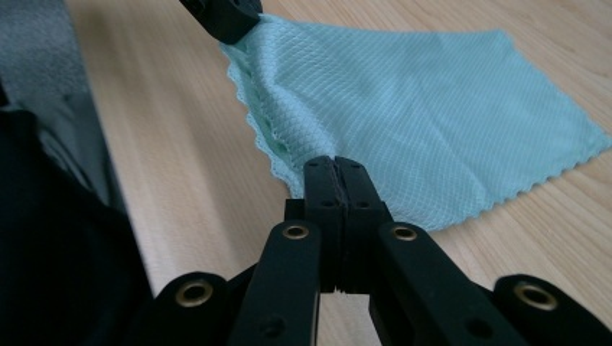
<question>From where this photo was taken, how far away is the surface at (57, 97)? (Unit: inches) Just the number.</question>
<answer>10.5</answer>
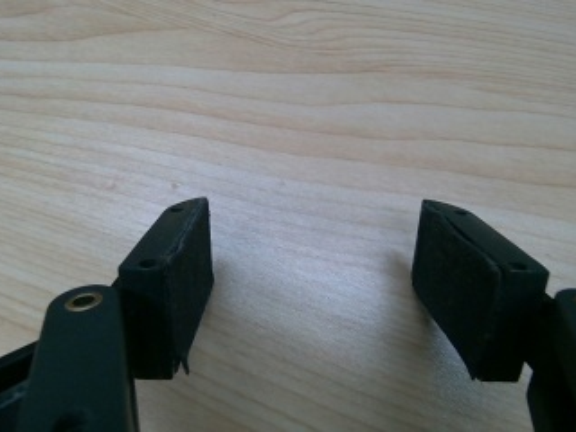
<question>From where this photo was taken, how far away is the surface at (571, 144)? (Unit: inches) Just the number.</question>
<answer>5.2</answer>
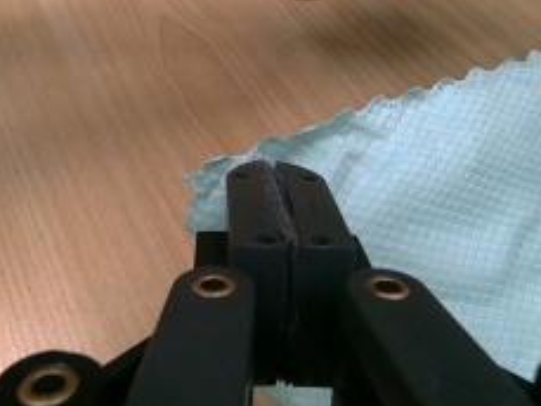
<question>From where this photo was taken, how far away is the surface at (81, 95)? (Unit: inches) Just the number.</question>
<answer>7.6</answer>
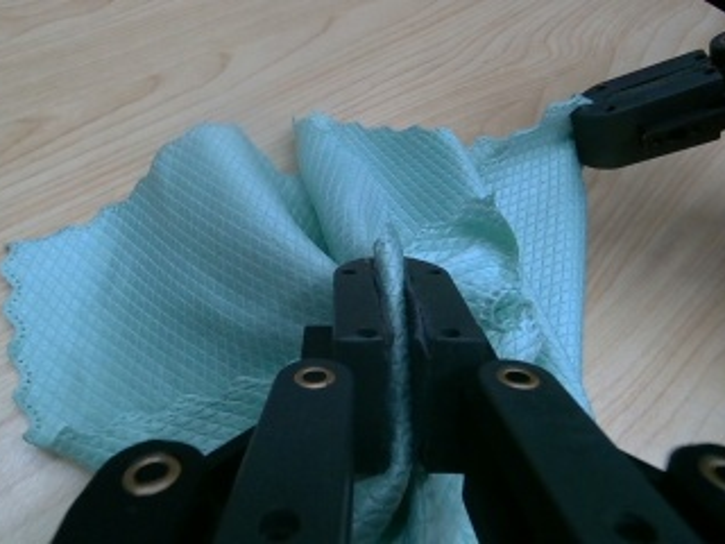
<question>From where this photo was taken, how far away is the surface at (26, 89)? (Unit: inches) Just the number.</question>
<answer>7.0</answer>
